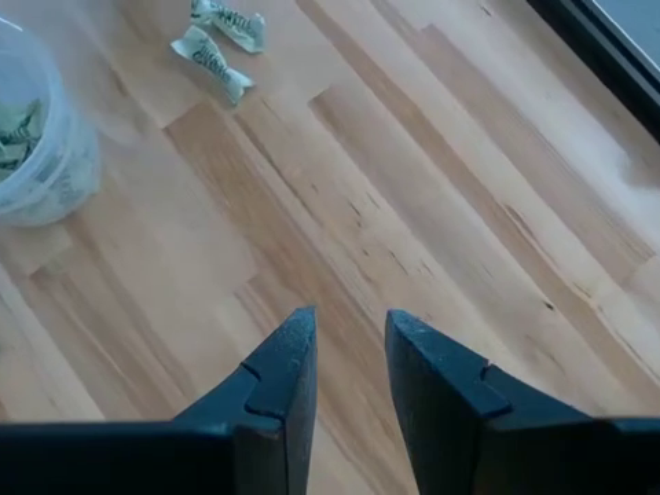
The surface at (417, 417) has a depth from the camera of 8.4 cm.
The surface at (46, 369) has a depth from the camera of 26.6 cm.
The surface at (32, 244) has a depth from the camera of 27.8 cm.
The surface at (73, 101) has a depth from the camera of 29.7 cm.
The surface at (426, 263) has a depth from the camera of 29.8 cm.
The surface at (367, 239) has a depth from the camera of 29.7 cm.
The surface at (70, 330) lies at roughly 27.1 cm from the camera.
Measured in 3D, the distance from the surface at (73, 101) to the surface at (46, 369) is 17.8 cm.
